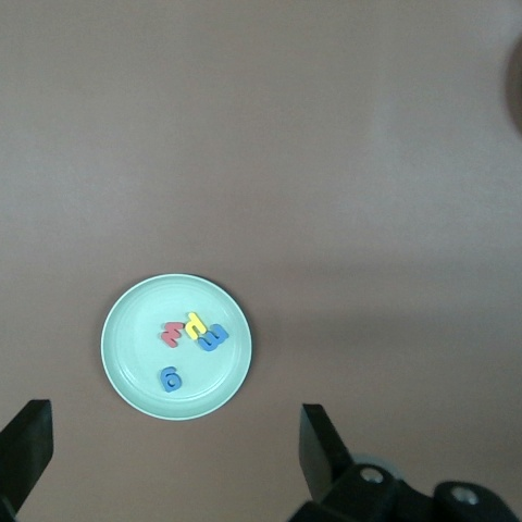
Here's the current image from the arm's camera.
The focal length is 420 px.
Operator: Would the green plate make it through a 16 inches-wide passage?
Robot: Yes
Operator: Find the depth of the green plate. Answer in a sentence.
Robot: The camera is separated from the green plate by 23 inches.
